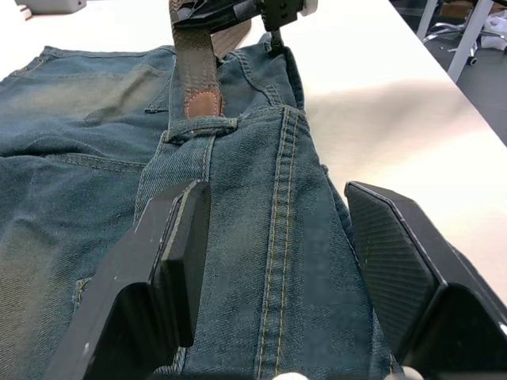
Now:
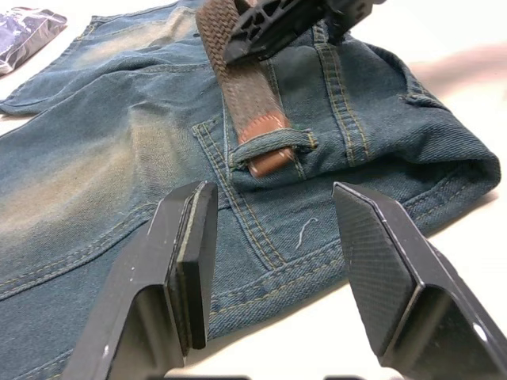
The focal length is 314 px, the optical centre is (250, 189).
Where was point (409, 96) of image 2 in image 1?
hidden
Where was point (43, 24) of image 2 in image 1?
out of view
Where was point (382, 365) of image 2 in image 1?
on the gripper
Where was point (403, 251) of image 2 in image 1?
on the gripper
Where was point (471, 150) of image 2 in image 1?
hidden
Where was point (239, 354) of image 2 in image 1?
out of view
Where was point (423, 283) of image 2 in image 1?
on the gripper
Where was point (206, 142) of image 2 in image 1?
hidden
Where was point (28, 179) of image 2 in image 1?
out of view
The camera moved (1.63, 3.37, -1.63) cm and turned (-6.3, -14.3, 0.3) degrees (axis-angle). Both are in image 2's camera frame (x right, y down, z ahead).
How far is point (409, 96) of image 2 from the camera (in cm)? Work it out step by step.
Same point in image 1: hidden, so can't triangulate
Depth by eye ~ 17.6 cm
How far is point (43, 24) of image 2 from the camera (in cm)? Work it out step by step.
Same point in image 1: out of view, so can't triangulate
Depth by eye ~ 49.7 cm
